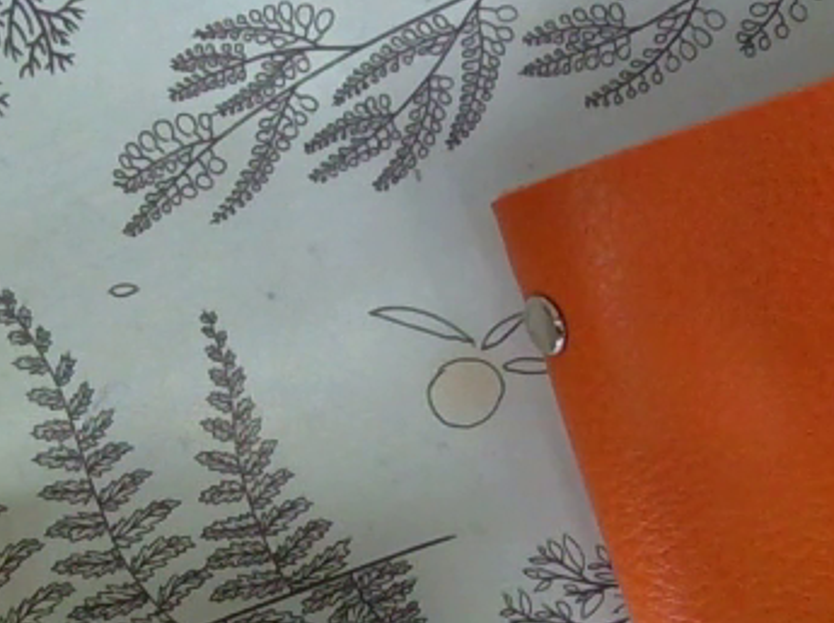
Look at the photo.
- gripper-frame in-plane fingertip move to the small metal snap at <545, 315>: right by 10 millimetres and up by 23 millimetres
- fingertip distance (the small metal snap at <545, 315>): 29 millimetres
